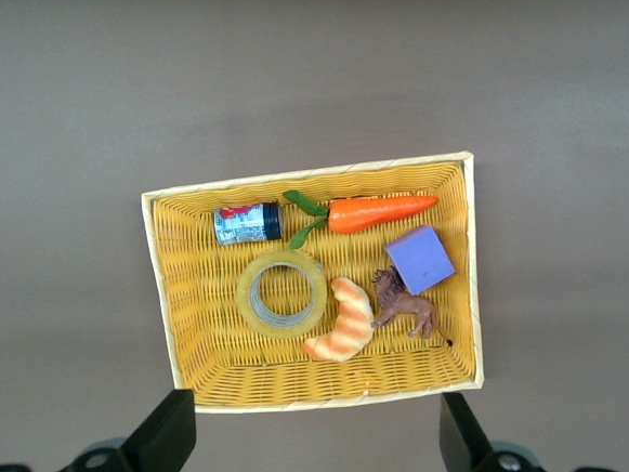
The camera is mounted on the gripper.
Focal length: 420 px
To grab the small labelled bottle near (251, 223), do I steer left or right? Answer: That's left.
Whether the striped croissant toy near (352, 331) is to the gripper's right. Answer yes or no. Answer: yes
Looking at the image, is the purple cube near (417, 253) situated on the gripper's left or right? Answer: Right.
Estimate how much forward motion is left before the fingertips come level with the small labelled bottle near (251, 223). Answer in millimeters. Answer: 353 millimeters along the approach axis.
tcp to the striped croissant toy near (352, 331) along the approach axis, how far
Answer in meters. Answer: Estimated 0.367 meters.
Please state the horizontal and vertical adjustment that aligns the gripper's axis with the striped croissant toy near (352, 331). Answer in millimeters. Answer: It's 18 millimeters right and 89 millimeters down in the gripper's frame.
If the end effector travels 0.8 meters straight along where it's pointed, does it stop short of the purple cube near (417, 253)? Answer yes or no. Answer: no
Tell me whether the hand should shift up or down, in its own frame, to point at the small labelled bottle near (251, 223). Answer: To aim directly at the small labelled bottle near (251, 223), the end effector must shift, in its own frame, up.
